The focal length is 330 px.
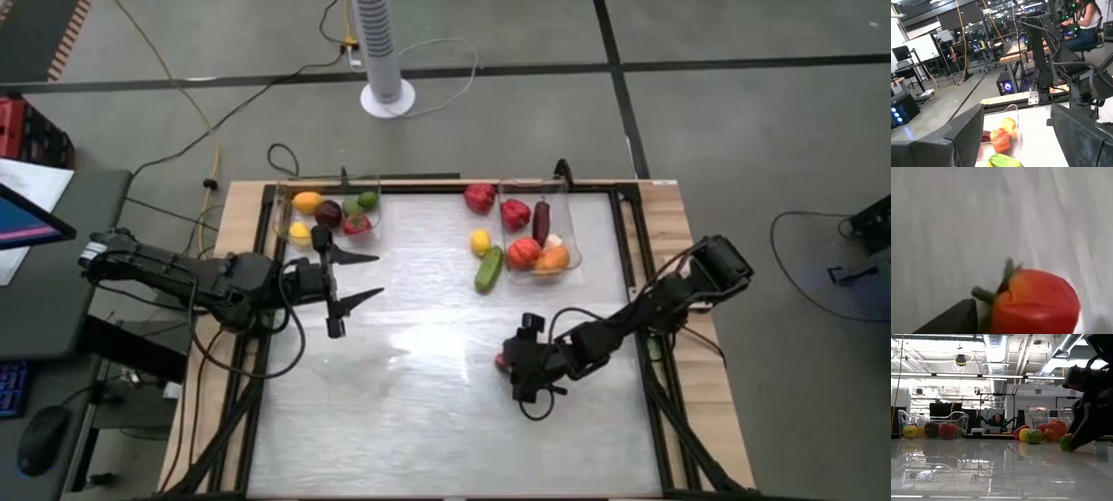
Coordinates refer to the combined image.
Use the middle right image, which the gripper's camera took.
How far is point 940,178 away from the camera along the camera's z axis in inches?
5.60

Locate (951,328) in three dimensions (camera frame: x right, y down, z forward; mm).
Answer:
(-12, 19, 82)

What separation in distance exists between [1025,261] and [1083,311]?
29 mm

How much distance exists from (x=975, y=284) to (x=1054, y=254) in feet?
0.11

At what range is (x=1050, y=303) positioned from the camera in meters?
0.10

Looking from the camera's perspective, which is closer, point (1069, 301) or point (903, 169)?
point (1069, 301)

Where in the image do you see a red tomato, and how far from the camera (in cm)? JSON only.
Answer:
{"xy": [1033, 318], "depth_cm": 9.8}

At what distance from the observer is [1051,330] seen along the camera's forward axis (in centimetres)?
10.0

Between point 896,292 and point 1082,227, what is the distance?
0.255 ft

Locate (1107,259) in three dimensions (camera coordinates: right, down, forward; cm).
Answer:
(4.3, 0.4, 13.2)

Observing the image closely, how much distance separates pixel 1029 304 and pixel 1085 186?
0.07 m

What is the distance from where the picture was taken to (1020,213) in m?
0.14

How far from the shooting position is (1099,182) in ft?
0.47

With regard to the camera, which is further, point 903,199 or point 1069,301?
point 903,199

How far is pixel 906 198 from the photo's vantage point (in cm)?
13.9

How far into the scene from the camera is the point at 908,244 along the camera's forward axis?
0.13 m

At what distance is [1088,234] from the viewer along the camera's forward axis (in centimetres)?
13.5
